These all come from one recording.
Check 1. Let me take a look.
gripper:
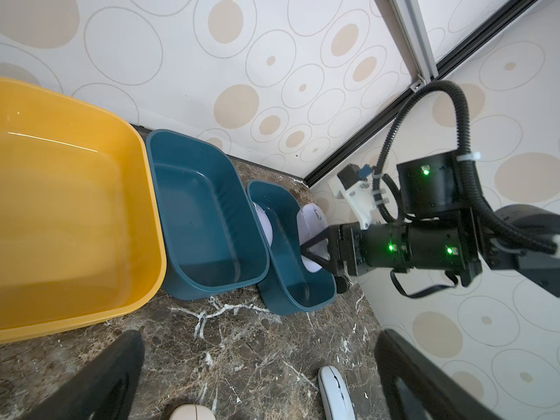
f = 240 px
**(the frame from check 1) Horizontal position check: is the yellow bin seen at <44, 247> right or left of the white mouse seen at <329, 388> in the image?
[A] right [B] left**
B

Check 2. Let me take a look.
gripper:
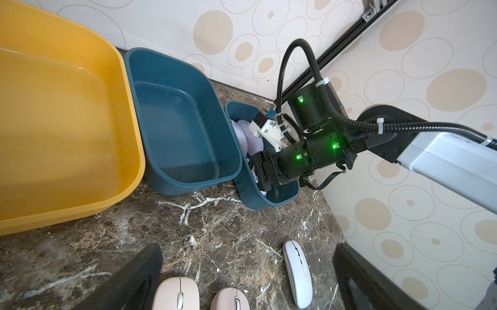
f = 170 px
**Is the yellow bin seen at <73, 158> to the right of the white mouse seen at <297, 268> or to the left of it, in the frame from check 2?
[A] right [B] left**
B

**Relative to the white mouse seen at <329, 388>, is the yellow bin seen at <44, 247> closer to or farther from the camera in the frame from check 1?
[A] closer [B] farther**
A

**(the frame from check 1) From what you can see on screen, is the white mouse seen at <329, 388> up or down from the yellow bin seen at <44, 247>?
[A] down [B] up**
A

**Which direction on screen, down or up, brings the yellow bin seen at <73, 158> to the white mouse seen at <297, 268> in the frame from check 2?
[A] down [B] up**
A

